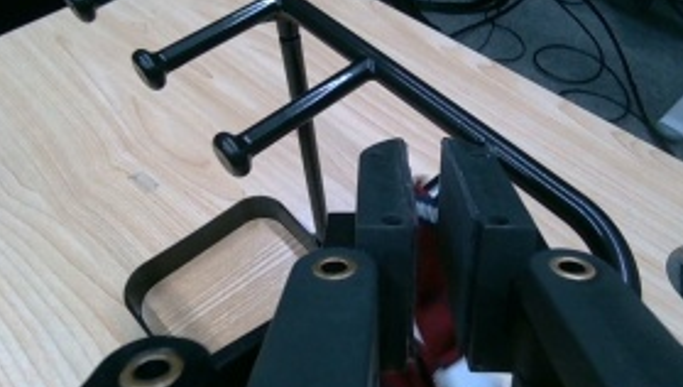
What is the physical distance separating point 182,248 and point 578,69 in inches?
54.24

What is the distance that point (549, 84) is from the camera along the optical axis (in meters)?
1.375

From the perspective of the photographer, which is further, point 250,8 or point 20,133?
point 20,133

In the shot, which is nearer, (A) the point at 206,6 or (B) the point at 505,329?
(B) the point at 505,329

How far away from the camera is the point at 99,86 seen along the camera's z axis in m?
0.434

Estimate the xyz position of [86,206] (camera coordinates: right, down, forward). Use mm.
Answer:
(-166, 8, 361)

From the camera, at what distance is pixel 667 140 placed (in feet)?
4.080

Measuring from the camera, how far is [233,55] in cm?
45.5

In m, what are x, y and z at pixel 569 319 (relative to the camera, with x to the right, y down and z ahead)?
(0.026, 0.015, 0.060)

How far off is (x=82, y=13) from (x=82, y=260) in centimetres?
19.9

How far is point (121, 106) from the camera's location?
420mm

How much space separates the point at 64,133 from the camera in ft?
1.324

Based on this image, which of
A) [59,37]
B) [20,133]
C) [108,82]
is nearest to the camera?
[20,133]

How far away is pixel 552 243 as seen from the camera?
330mm

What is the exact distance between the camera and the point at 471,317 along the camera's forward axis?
0.082 m

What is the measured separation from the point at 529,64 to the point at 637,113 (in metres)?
0.308

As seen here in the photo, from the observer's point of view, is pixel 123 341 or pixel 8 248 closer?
pixel 123 341

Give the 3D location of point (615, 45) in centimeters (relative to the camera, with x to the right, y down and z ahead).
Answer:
(79.8, -43.1, 147.1)

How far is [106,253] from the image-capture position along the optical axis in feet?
1.113

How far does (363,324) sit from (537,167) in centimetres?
6.2

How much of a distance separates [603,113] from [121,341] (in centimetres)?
130.7

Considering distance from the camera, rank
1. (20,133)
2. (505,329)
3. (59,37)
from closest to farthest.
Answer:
(505,329) → (20,133) → (59,37)

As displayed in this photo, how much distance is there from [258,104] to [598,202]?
0.260m
